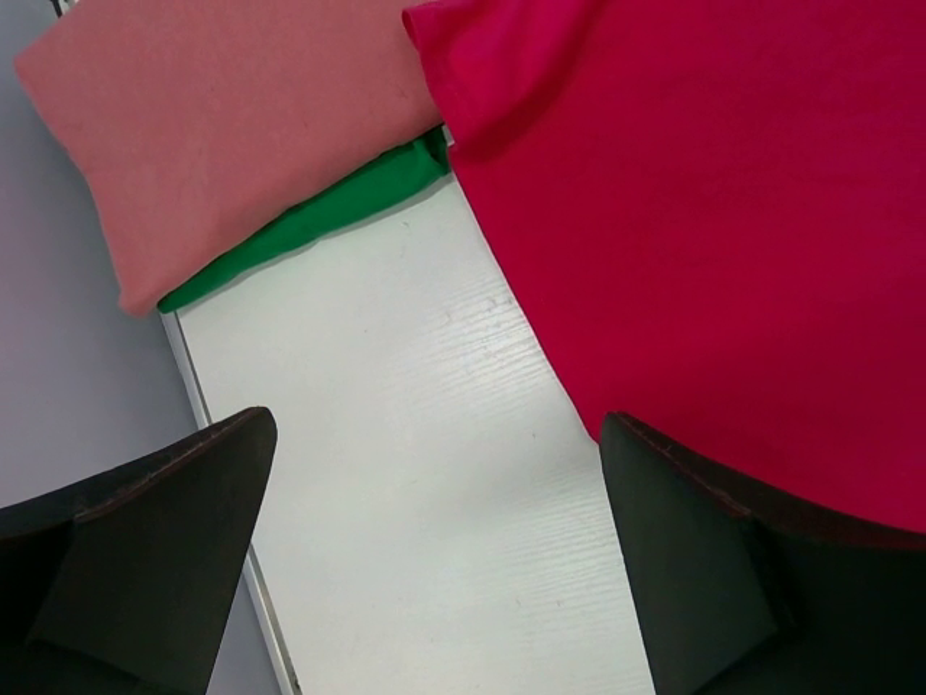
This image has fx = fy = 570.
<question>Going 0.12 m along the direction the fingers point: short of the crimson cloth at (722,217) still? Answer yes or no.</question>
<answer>Yes</answer>
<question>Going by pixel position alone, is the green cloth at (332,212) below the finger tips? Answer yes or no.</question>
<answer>No</answer>
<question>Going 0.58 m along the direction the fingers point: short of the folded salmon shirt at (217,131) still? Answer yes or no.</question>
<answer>No</answer>
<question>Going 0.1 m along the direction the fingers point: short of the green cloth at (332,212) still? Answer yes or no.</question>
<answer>Yes</answer>
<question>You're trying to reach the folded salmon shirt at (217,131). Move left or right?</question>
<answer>Left</answer>
